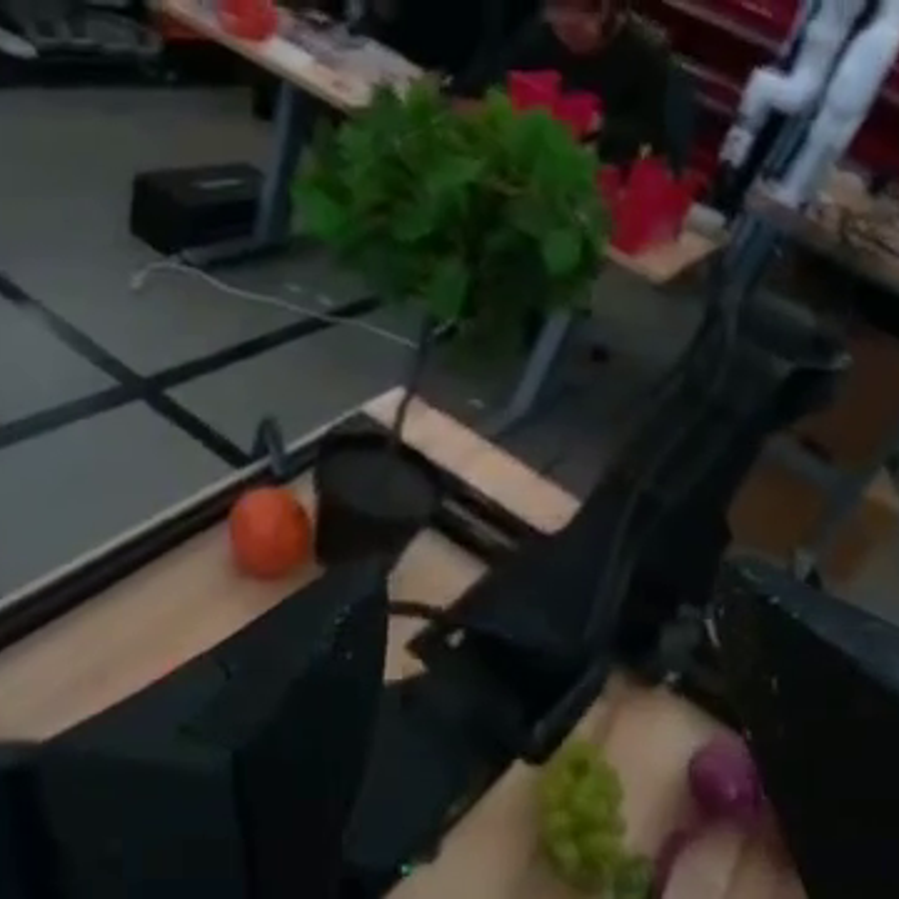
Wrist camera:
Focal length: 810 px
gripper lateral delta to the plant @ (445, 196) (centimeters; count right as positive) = -3.8
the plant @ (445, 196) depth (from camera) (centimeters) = 51.3
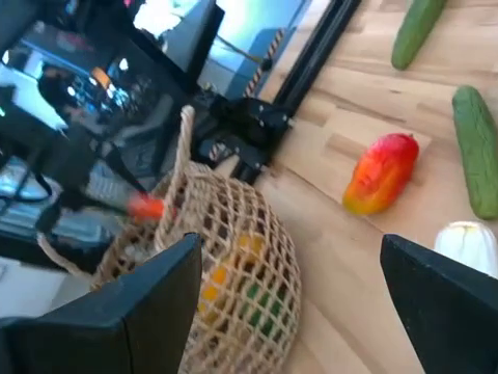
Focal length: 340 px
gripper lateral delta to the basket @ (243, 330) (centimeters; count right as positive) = -3.7
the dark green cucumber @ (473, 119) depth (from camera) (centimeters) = 36.1
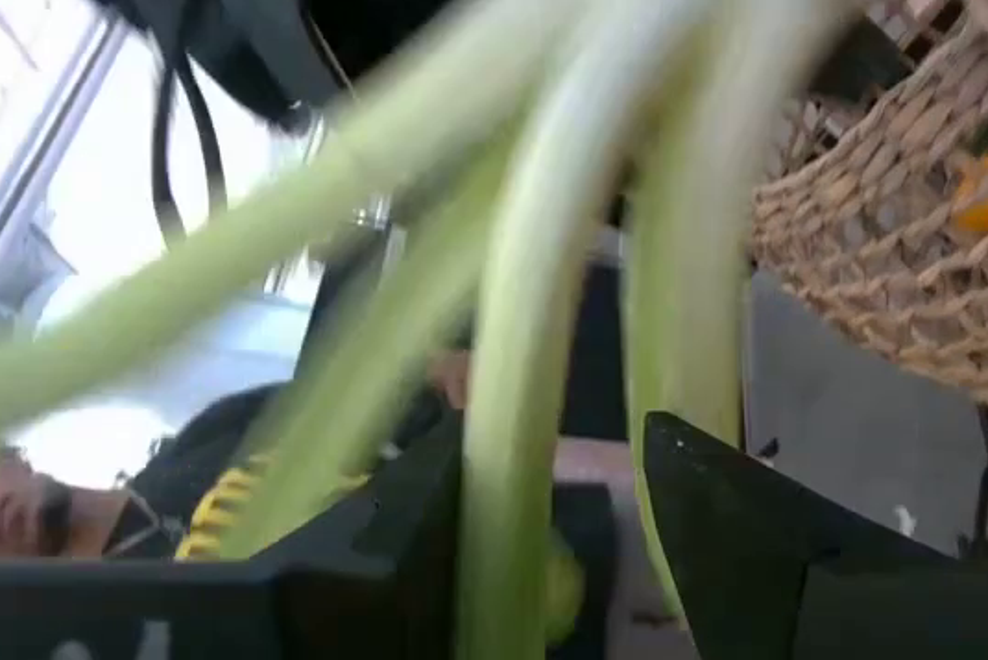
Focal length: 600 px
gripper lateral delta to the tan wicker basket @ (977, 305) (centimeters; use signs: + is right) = 19.2
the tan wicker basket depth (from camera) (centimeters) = 25.6
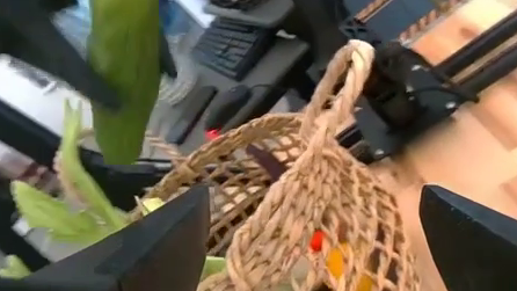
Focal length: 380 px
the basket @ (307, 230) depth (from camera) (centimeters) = 27.9
